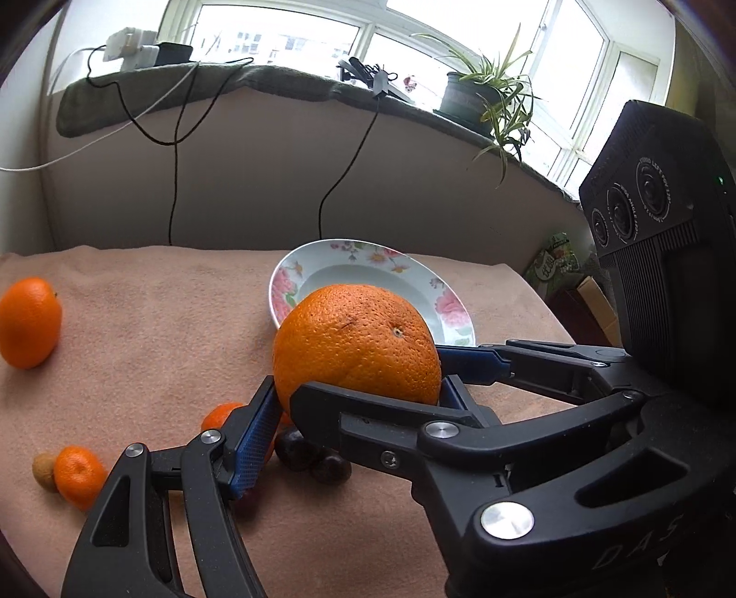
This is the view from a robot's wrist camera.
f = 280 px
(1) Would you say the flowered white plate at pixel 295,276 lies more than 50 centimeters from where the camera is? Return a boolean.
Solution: False
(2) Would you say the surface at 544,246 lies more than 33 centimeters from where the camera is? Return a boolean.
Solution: True
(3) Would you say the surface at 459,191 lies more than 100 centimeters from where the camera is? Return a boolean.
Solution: False
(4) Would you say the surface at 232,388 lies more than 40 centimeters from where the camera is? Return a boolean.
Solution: False
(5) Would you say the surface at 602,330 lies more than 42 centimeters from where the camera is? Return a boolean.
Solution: True
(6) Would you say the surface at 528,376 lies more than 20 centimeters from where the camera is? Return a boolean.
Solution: False
